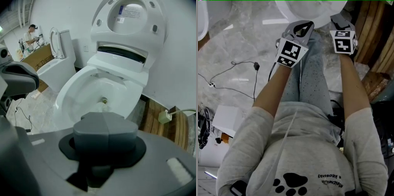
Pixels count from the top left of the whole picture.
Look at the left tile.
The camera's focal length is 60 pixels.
Give me the range from the camera to the open toilet bowl at (94, 90).
Answer: Around 18 inches
please estimate depth for pixel (76, 76)
Answer: Around 13 inches
Tell me how far it is between pixel (132, 83) and the open toilet bowl at (94, 90).
Answer: Around 11 inches
What distance separates pixel (84, 68) from the camera?
Answer: Around 14 inches
camera distance: pixel (150, 55) less than pixel (98, 69)? Answer yes or no.
Answer: Yes
How far is pixel (107, 54) from me, looking through this camera?
Answer: Around 11 inches
What distance separates pixel (132, 83) from the camera?
Answer: Around 11 inches
